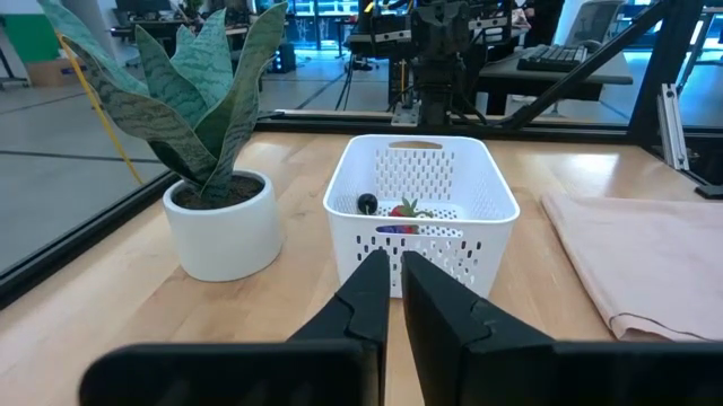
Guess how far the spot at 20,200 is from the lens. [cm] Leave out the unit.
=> 228.0
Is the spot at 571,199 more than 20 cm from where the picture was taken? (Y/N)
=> Y
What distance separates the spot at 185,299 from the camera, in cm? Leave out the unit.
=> 31.6
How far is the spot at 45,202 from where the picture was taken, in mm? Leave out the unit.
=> 2244
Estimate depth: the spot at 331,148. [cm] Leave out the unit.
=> 64.5
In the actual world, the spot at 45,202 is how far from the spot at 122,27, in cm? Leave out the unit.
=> 224.5
